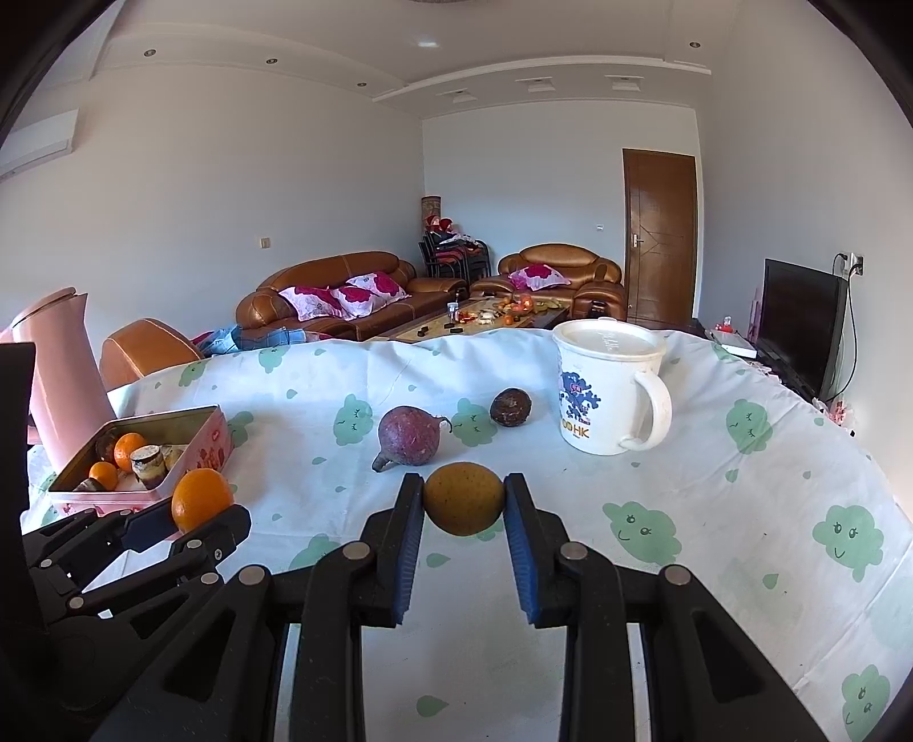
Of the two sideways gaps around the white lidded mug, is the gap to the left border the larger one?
yes
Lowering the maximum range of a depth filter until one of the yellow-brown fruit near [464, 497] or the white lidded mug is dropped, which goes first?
the white lidded mug
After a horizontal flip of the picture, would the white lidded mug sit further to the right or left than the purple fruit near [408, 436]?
left
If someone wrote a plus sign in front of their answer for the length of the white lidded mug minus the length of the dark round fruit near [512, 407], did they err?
no
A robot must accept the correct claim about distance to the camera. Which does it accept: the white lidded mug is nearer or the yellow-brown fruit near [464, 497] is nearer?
the yellow-brown fruit is nearer
